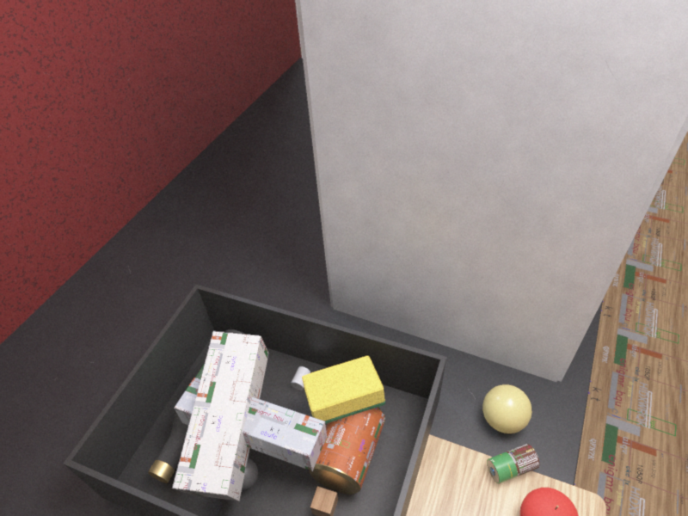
Depth estimate for the ball near (506, 408), please. Report lengths in cm. Just the number.
71.0
Depth estimate for the battery near (512, 463), please. Report lengths in cm. Just the number.
68.9
Depth estimate for the block near (324, 502), please. Report lengths in cm. Just the number.
67.0
Depth estimate for the spot at (506, 465), please. Report lengths in cm. Just the number.
68.7
Depth estimate for the spot at (490, 332), please. Report lengths in cm. Just the number.
78.4
Depth estimate for the cap near (297, 377), please. Report lengths in cm. Just the number.
80.3
How much distance lies between the battery near (512, 463) and the cap near (297, 377), point to point? Report lengths in cm. Just the number.
32.9
